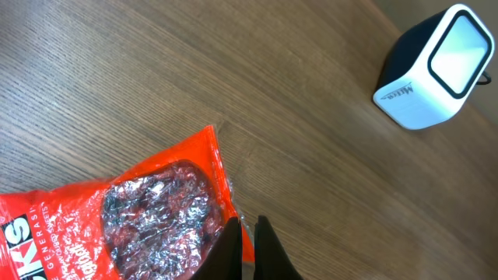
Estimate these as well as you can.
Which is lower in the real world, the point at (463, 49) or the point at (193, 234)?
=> The point at (193, 234)
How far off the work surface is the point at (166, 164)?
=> Roughly 3.2 cm
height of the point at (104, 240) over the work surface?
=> Roughly 3.3 cm
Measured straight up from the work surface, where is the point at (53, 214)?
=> Roughly 2.7 cm
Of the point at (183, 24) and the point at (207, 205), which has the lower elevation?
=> The point at (183, 24)
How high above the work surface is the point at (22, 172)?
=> Roughly 0.0 cm
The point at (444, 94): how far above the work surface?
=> Roughly 6.3 cm
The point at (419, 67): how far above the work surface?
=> Roughly 6.3 cm
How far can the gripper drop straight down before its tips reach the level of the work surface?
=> Roughly 12.6 cm
